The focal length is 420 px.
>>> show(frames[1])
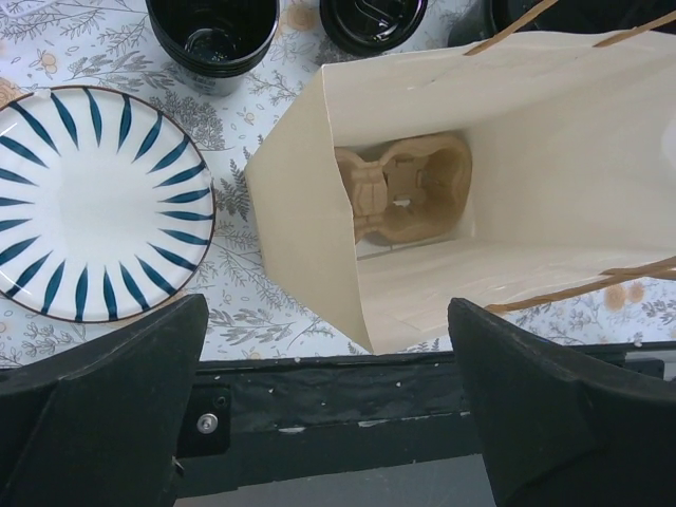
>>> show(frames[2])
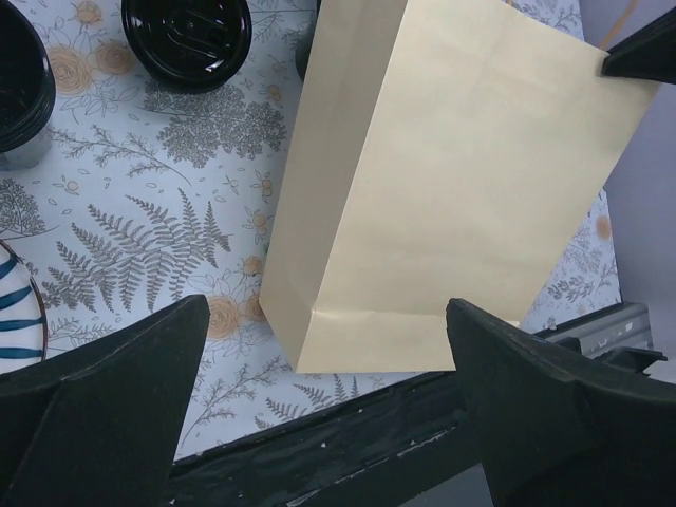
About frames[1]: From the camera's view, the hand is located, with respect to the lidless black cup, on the right.
